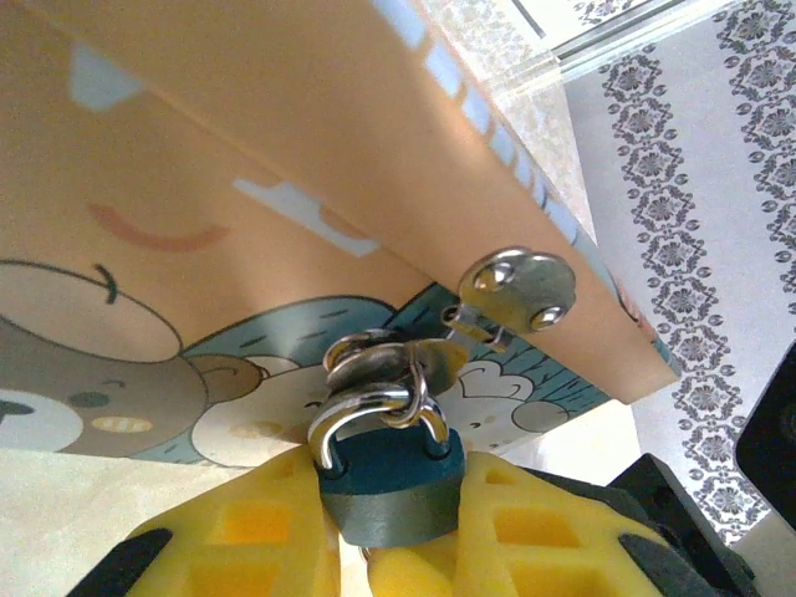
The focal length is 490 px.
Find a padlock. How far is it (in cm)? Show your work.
Position in the image: (391, 481)
Endpoints: (320, 479), (462, 448)
Apparent size = √((462 - 320)² + (479 - 448)²) = 145 px
Physical size ≈ 2.4 cm
Distance from the camera = focal length × physical size / apparent size = 490 × 2.4 / 145 = 8.1 cm
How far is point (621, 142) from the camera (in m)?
0.65
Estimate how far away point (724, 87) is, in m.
0.58
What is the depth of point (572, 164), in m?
0.58
